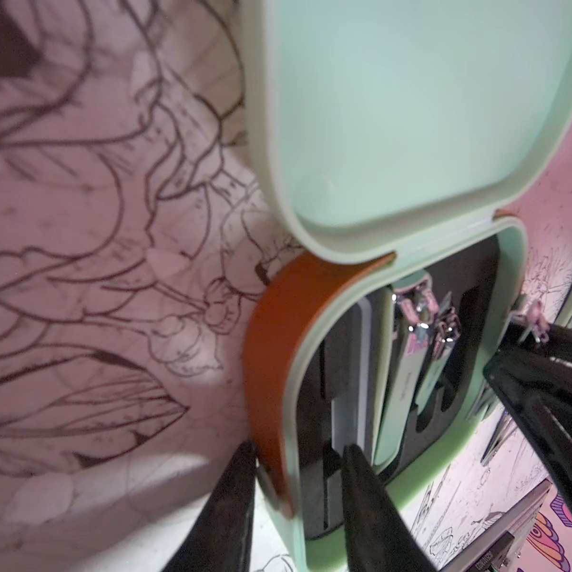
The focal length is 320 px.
The gap from the gripper tips to the case lid at x=413, y=104 is around 9cm.
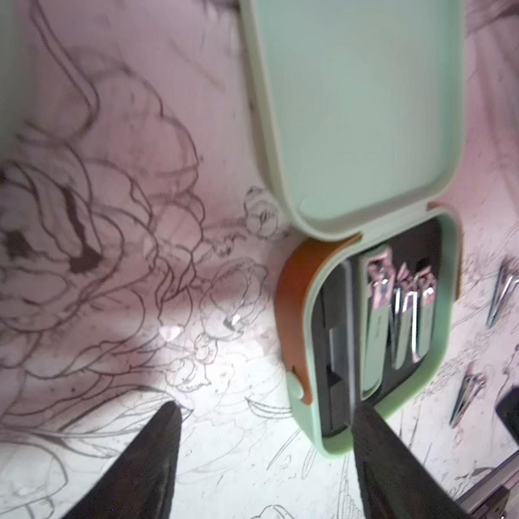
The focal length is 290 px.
The gap from the gripper tips to the case at x=357, y=65 is around 12cm.
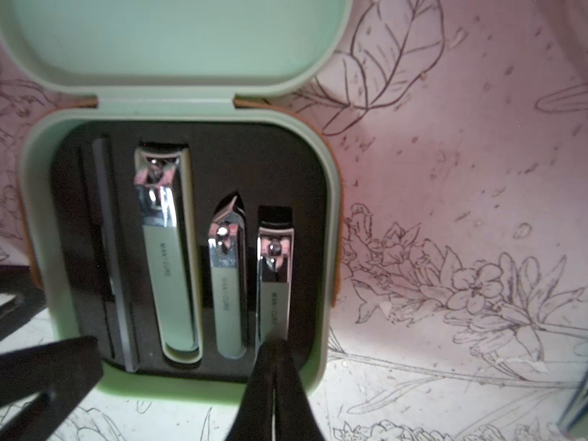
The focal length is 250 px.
The gap from the gripper tips to the small clipper at x=226, y=233 is around 5cm.
